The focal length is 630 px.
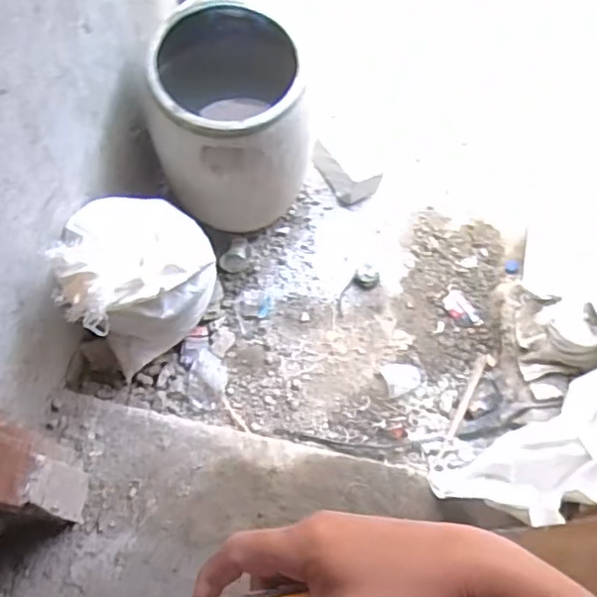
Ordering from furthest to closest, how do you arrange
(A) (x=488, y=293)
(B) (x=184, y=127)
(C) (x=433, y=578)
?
(A) (x=488, y=293) → (B) (x=184, y=127) → (C) (x=433, y=578)

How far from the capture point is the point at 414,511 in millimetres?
1320

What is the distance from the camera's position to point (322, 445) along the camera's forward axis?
1433 mm

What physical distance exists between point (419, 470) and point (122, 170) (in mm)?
915

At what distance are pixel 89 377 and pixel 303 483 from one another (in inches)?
21.23

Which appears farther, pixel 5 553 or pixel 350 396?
pixel 350 396

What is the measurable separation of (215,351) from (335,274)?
358mm

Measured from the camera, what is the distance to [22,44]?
906 millimetres

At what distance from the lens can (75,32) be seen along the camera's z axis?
3.445 feet

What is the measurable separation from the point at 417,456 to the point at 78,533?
2.408 feet

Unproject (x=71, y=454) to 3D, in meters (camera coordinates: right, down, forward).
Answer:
(-0.465, 0.320, 1.290)

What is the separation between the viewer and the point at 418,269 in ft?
5.232

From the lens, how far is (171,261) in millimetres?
1224

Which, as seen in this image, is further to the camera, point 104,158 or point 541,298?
point 541,298

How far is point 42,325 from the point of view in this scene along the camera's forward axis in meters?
1.199

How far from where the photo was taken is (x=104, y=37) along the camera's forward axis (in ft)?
3.779

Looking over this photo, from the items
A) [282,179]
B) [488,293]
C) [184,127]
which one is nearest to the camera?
[184,127]

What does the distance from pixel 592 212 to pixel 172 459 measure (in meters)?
1.121

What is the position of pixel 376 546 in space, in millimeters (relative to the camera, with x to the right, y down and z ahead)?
(38, 121, 306)

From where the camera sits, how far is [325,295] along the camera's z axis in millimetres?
1573

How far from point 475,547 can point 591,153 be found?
150.2 cm

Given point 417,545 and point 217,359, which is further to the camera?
point 217,359

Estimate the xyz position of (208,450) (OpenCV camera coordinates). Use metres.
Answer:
(-0.193, 0.327, 1.349)
